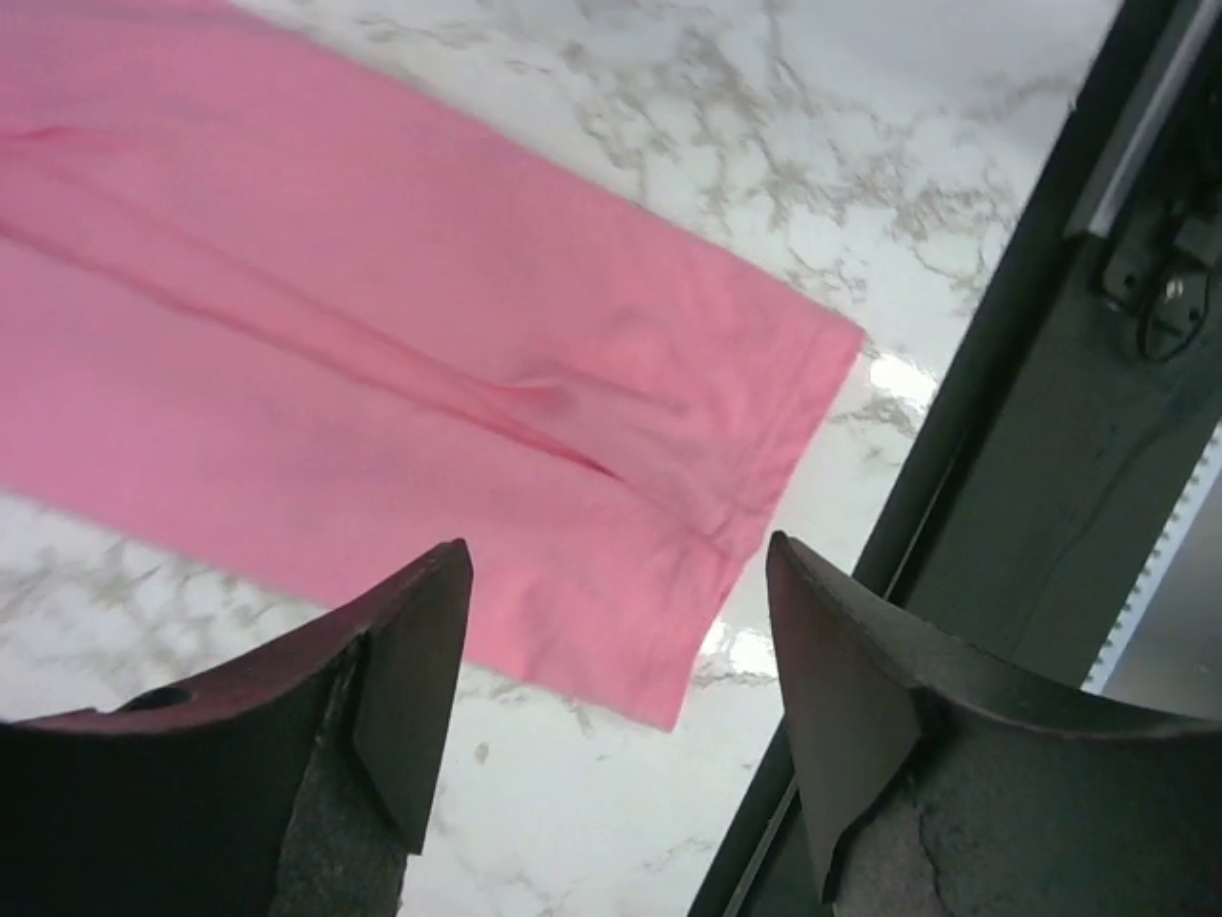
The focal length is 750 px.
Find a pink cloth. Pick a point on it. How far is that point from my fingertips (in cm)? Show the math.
Where the fingertips would meet: at (613, 555), depth ≈ 14.9 cm
Pink cloth: at (325, 335), depth ≈ 34.4 cm
Ahead = object depth - fingertip depth = 34.4 - 14.9 = 19.5 cm
Right of the fingertips ≈ -13.5 cm
Down from the fingertips ≈ -7.7 cm
Distance = √(ahead² + right² + down²) = √(19.5² + (-13.5)² + (-7.7)²) = 24.9 cm
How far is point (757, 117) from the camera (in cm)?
34.8
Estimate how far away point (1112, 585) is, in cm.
39.5
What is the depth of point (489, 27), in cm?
33.1
